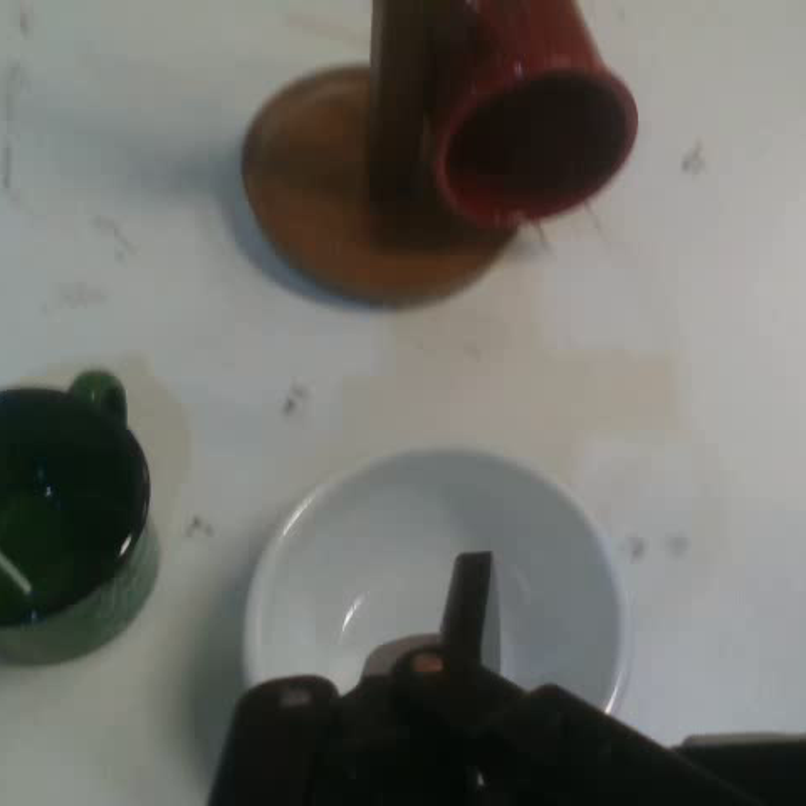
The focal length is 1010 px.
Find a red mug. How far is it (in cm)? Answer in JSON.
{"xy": [533, 118], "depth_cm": 52.6}
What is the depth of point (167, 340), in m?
0.488
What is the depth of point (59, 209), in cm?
50.8
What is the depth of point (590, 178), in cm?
50.8
